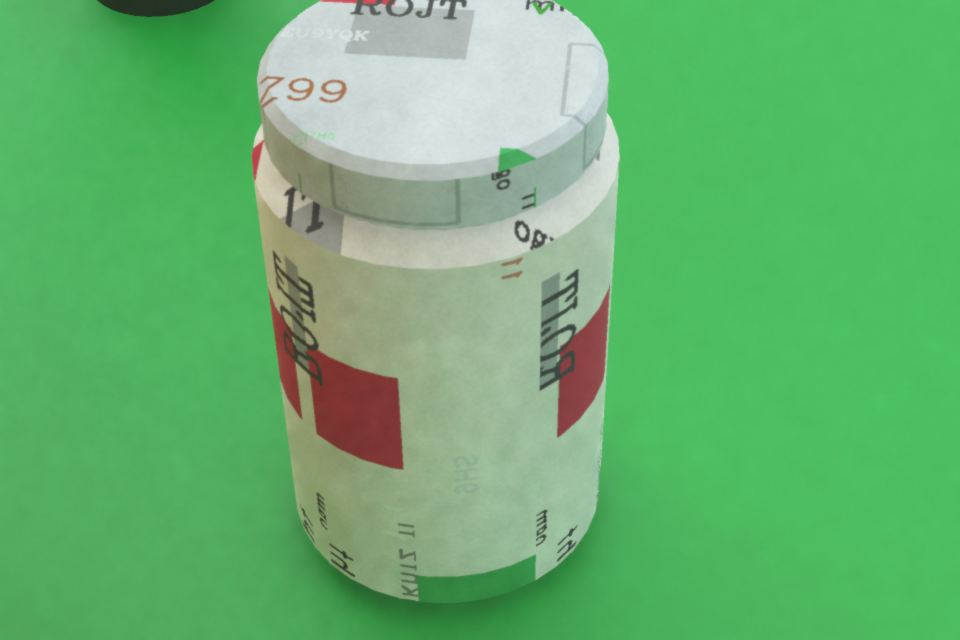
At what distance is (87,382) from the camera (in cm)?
42.5

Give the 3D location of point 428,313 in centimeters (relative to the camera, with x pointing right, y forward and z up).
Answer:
(-0.9, 30.5, 0.1)

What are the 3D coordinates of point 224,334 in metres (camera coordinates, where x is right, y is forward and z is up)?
(-0.067, 0.437, -0.004)

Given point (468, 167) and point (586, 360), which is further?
point (586, 360)

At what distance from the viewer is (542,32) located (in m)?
0.317

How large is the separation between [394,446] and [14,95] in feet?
0.799

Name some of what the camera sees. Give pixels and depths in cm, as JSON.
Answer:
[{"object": "jar", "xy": [439, 284], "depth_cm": 30.0}]

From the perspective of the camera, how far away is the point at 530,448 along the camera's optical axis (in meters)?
0.338

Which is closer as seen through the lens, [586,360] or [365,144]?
[365,144]

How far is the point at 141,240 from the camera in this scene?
465 millimetres

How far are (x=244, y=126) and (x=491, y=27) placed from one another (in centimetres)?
19.9

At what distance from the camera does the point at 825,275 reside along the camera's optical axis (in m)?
0.452

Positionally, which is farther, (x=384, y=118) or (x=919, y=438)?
(x=919, y=438)

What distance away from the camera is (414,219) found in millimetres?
294

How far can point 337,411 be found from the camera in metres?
0.333

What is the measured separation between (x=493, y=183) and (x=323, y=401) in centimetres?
6.8

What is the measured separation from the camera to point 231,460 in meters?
0.405

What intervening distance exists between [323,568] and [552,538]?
0.055m
